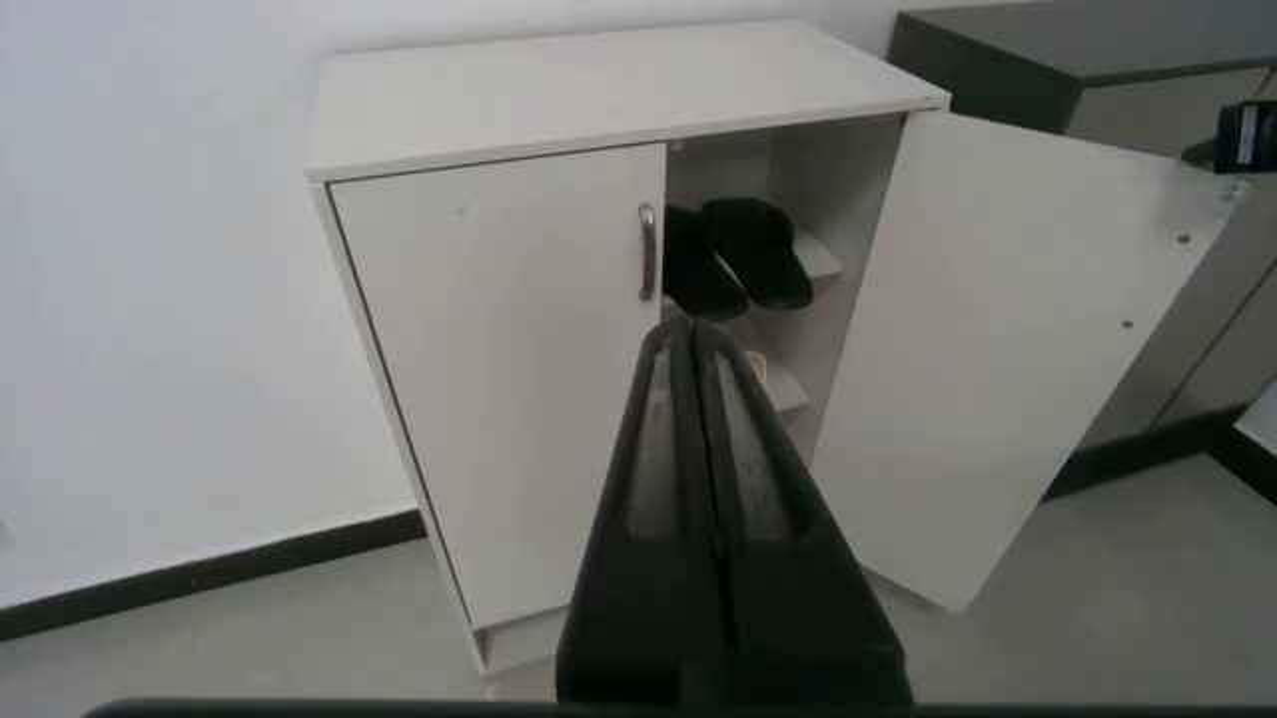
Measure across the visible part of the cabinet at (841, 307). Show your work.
Physical span ≈ 63.9 cm
Opposite edges: (371, 369), (1196, 261)
Apparent span = √((1196 − 371)² + (369 − 261)²) = 832 px
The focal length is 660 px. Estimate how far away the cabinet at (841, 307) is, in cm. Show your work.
Depth = focal length × physical span ÷ apparent span = 660 × 63.9 ÷ 832 = 50.7 cm
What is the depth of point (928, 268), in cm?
60.1
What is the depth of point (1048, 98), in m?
0.59
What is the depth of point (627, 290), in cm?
52.7
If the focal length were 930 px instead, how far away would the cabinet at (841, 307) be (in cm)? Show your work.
Depth = focal length × physical span ÷ apparent span = 930 × 63.9 ÷ 832 = 71.4 cm
